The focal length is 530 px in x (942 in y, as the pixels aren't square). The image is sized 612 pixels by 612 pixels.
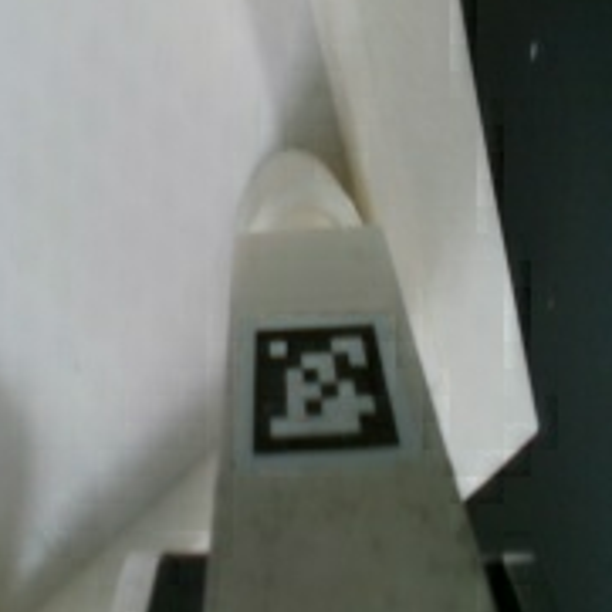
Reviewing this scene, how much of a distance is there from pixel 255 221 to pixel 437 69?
0.150 ft

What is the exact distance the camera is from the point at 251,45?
5.45 inches

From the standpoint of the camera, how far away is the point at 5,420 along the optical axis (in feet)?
0.48

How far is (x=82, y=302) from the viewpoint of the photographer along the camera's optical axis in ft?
0.47

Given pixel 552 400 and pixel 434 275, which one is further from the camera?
pixel 552 400

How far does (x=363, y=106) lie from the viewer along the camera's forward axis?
4.71 inches

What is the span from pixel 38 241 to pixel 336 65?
0.08 meters

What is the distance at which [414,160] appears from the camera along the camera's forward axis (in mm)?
123

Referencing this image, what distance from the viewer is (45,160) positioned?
0.14 metres

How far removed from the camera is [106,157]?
5.42 inches

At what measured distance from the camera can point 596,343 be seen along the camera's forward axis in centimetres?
17.0

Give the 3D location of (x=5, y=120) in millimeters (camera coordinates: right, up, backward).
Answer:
(-76, 26, -133)

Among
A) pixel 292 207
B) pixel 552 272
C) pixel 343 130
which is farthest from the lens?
pixel 552 272

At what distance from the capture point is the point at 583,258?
0.17 m

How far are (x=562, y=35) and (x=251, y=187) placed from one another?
0.09 meters

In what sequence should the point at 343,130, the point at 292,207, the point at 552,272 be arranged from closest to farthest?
the point at 292,207, the point at 343,130, the point at 552,272

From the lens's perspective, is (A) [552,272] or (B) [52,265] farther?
(A) [552,272]

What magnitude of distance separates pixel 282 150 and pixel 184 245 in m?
0.03

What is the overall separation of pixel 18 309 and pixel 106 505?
0.128 feet

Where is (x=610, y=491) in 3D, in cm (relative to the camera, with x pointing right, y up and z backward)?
(10.1, -3.5, -18.0)

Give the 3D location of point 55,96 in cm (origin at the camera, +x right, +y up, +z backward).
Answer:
(-6.3, 3.0, -13.4)

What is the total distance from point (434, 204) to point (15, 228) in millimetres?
106

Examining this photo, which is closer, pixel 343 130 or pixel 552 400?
pixel 343 130
